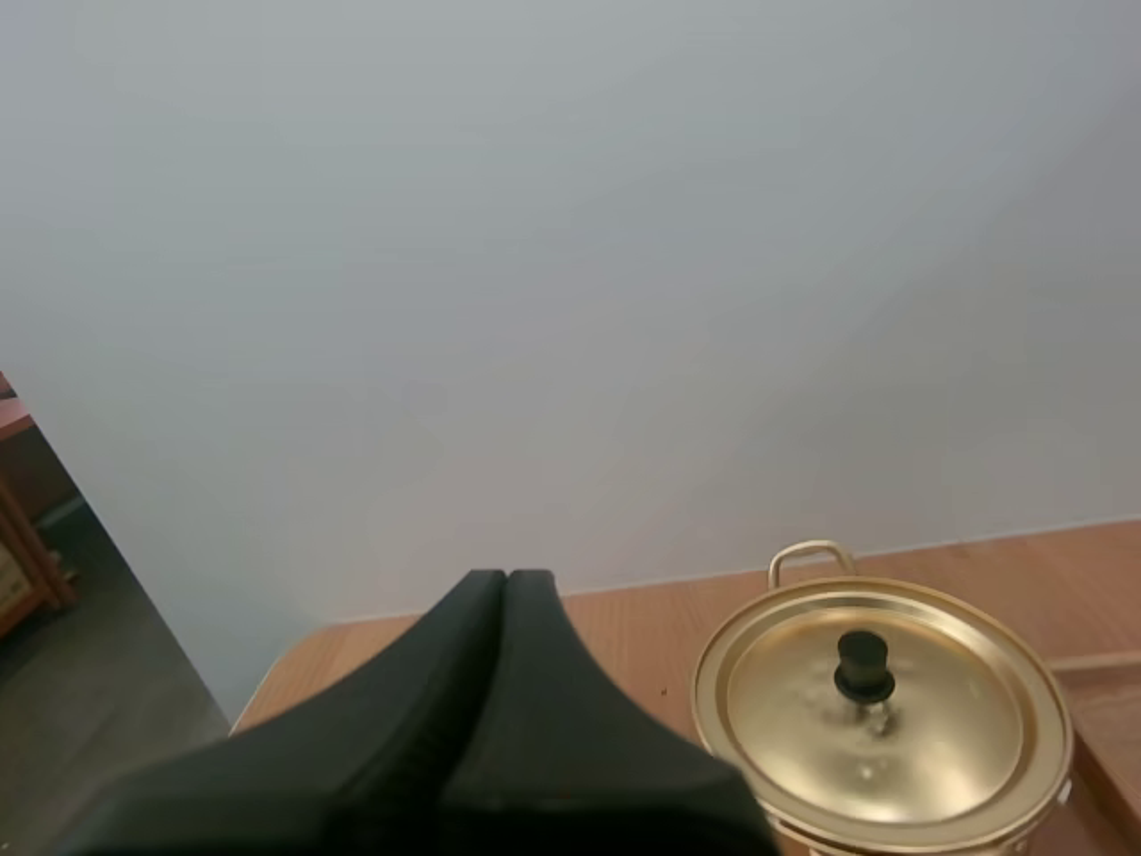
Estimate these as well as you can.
From the lens, the pot seen at x=885, y=717 is about 13 inches away.
